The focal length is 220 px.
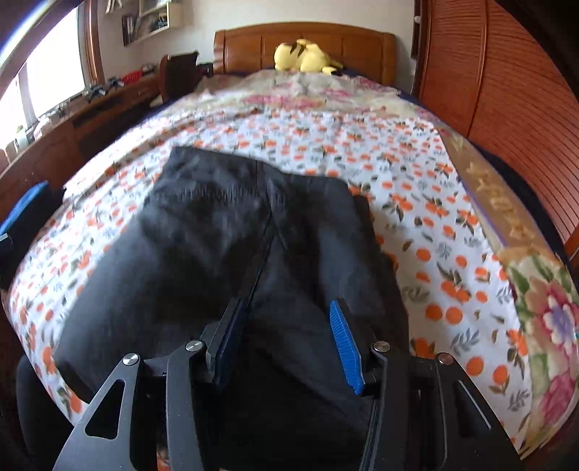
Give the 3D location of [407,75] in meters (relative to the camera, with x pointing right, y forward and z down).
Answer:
(0.948, 1.243, -1.342)

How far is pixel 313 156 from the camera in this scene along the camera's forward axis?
0.44 metres

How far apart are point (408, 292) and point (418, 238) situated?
0.315 feet

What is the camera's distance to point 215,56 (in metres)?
1.30

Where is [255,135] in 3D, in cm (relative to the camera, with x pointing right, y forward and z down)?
(-8.4, 52.9, -27.5)

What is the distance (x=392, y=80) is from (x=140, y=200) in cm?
184.5

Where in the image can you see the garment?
[232, 236]

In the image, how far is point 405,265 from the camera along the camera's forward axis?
0.844ft

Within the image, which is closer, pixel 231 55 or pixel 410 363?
pixel 410 363

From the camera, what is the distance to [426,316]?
0.673 feet

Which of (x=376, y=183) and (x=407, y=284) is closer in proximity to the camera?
(x=407, y=284)

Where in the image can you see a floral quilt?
(543, 308)

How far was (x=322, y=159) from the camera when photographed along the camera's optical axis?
1.424 feet

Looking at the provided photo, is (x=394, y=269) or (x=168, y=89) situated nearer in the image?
(x=394, y=269)

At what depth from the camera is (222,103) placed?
0.81 meters

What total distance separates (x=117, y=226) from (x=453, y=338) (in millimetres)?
515

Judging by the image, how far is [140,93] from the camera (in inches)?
43.46

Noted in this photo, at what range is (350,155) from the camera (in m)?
0.45

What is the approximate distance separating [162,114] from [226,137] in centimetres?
62.0
